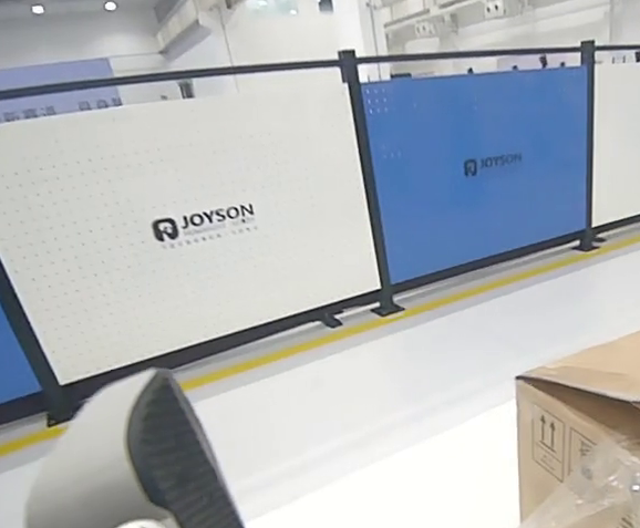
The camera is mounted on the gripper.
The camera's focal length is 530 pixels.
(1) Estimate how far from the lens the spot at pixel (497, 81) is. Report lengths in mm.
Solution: 2810 millimeters.
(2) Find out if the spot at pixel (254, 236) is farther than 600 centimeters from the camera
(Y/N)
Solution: N.
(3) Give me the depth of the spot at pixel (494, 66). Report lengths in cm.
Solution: 303.0 centimeters.
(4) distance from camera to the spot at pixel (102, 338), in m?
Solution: 2.259 meters.
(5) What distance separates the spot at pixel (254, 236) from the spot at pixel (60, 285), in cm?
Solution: 74.5 centimeters.
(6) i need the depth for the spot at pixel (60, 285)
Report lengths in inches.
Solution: 85.8 inches.
